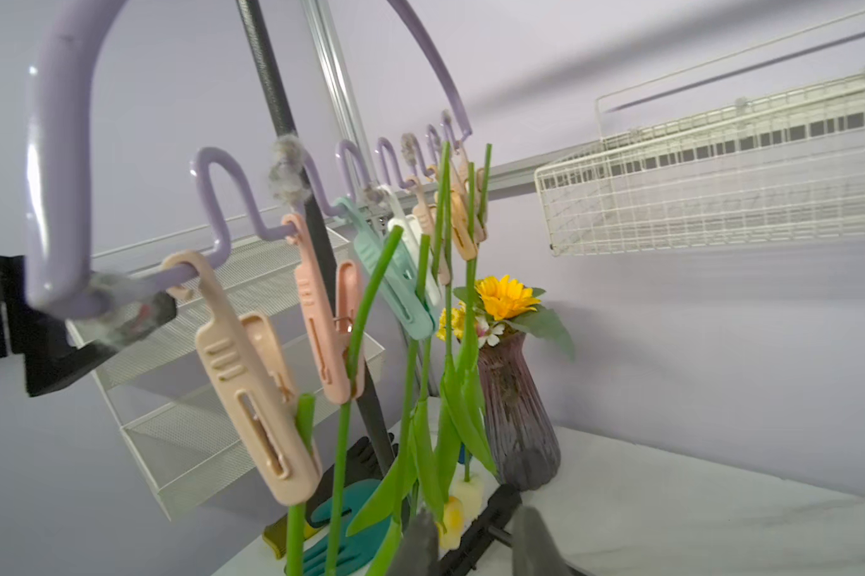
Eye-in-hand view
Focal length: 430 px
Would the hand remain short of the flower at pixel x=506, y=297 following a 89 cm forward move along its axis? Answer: no
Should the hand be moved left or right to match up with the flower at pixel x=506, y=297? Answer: Compared with the jaws, the flower at pixel x=506, y=297 is off to the right.
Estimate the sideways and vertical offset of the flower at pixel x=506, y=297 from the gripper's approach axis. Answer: The in-plane displacement from the gripper axis to the flower at pixel x=506, y=297 amounts to 3.6 cm right and 13.7 cm down.
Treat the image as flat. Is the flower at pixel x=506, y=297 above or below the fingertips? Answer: In the image, the flower at pixel x=506, y=297 is above the fingertips.
